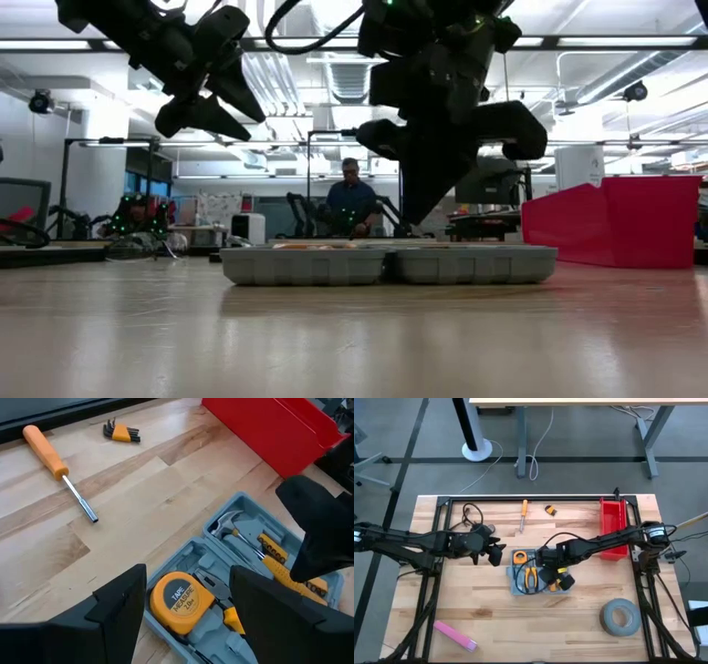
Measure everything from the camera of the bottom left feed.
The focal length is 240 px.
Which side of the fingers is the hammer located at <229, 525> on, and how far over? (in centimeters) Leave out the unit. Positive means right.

7.1

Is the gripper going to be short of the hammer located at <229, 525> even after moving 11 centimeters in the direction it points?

yes

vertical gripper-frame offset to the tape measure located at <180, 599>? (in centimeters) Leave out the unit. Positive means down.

9.6

